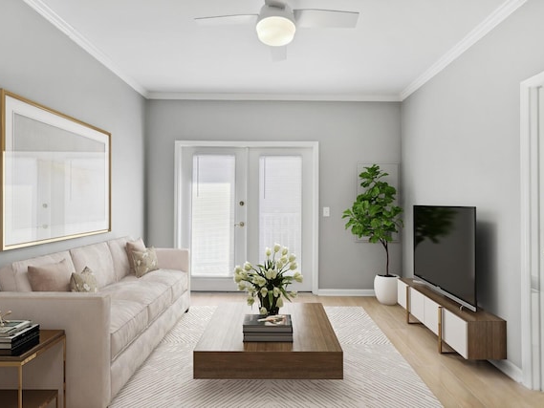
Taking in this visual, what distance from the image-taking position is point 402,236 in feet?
17.1

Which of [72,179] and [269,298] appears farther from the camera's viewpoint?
[72,179]

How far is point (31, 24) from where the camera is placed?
9.25 ft

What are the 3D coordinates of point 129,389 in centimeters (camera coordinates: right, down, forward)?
(-95, 124, 261)

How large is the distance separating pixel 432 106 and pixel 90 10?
3.37 metres

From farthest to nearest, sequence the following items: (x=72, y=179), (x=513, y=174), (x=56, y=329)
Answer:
(x=72, y=179) > (x=513, y=174) > (x=56, y=329)

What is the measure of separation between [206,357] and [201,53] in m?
2.84

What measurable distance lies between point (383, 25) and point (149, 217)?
3.75 meters

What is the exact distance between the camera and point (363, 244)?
525cm

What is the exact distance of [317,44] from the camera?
355cm

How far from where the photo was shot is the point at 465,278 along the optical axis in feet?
9.96

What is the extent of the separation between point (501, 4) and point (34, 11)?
11.1 ft

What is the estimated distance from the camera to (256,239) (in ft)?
17.4

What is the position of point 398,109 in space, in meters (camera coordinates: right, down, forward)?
(1.73, -1.30, 5.28)

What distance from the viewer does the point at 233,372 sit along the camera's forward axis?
237 cm

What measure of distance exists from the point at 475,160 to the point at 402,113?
2134mm

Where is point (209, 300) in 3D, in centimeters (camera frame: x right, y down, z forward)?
(-79, 124, 498)

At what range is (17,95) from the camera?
2666 millimetres

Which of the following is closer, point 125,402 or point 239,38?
point 125,402

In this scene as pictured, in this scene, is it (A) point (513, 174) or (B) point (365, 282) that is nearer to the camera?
(A) point (513, 174)

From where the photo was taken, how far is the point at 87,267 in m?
3.05

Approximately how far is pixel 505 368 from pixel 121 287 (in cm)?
312

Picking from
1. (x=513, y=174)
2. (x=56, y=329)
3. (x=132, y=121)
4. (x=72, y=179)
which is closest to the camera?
(x=56, y=329)
